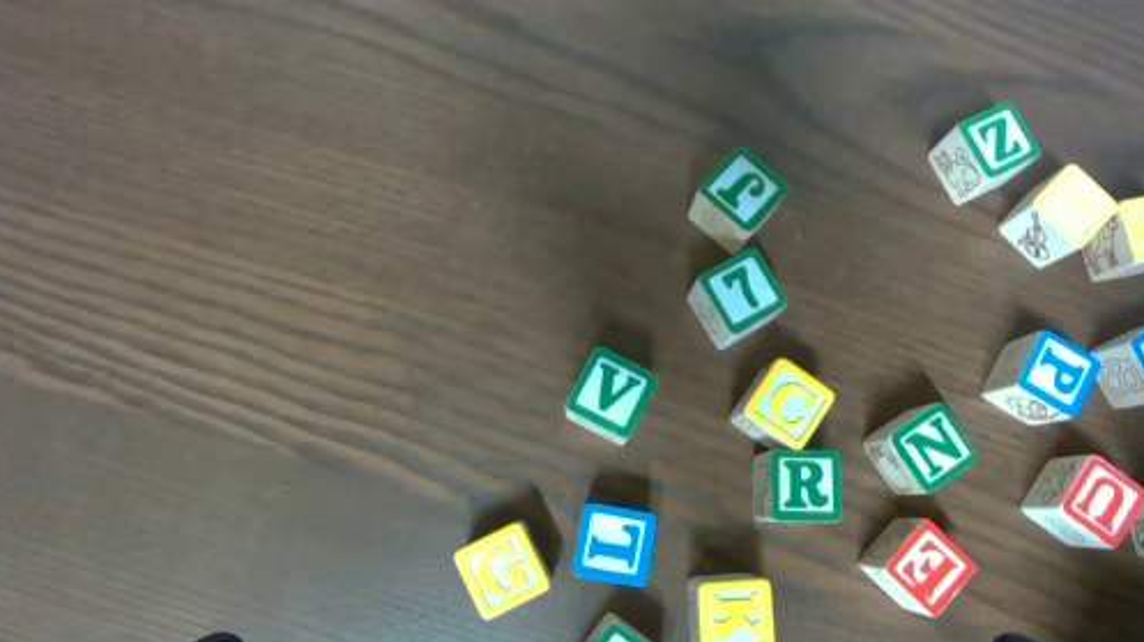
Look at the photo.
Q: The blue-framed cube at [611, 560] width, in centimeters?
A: 3.0 cm
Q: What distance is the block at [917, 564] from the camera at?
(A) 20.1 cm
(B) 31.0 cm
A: (B) 31.0 cm
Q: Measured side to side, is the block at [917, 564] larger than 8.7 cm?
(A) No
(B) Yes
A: (A) No
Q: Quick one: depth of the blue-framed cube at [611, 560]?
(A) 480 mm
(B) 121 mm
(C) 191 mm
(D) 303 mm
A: (D) 303 mm
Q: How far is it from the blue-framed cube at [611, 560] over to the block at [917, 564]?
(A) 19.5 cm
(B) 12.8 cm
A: (B) 12.8 cm
